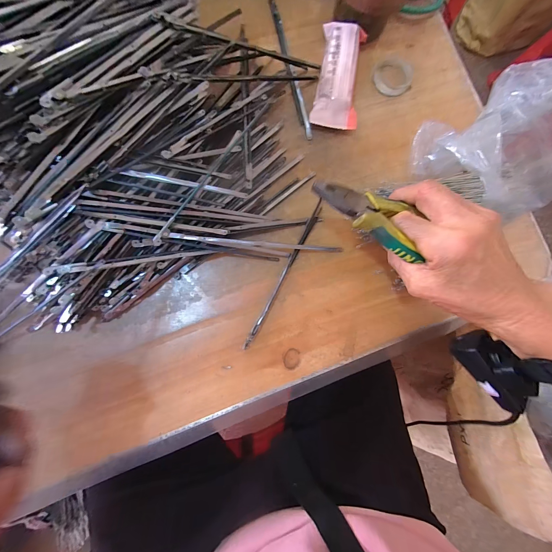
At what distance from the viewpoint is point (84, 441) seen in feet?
0.743

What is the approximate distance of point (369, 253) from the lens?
28.4cm

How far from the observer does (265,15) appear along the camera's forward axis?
305 millimetres

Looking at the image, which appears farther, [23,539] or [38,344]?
[23,539]

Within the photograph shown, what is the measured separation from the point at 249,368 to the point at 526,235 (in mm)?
364

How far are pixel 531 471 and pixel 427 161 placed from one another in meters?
0.403

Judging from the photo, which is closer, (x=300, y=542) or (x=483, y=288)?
(x=483, y=288)

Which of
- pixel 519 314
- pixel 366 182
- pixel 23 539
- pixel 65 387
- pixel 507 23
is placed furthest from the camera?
pixel 507 23

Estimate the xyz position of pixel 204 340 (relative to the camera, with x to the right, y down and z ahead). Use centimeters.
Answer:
(-7.2, 6.6, 25.5)

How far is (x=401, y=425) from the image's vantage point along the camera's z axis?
1.176 feet

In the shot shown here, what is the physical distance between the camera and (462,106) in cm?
32.1

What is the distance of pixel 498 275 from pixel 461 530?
3.681ft

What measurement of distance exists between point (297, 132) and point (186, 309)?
0.769ft

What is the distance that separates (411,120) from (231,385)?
1.229ft

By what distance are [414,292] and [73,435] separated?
1.074ft

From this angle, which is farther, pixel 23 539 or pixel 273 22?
pixel 23 539

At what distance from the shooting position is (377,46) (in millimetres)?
319

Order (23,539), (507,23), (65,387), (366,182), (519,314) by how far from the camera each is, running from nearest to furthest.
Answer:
(519,314) → (65,387) → (366,182) → (23,539) → (507,23)

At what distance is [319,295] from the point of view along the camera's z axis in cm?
27.2

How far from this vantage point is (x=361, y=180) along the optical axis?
29.4cm

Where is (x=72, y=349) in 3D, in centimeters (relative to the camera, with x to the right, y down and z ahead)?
(-19.2, 6.9, 23.7)

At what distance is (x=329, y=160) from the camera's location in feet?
0.964

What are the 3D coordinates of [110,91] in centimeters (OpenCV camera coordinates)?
(-12.8, -14.3, 19.6)
